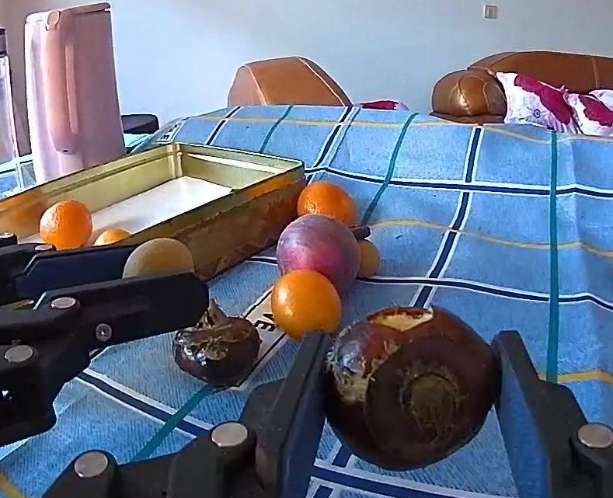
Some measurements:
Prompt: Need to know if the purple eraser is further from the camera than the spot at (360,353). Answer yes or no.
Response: There isn't a purple eraser in this view.

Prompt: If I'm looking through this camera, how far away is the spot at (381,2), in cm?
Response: It's roughly 248.9 centimetres from the lens.

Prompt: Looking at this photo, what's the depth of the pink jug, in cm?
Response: Depth: 48.2 centimetres.

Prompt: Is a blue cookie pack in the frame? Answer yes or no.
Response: No.

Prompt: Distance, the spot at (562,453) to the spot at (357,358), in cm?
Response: ~4.8 centimetres

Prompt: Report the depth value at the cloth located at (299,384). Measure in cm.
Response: I'd say 9.9 centimetres.

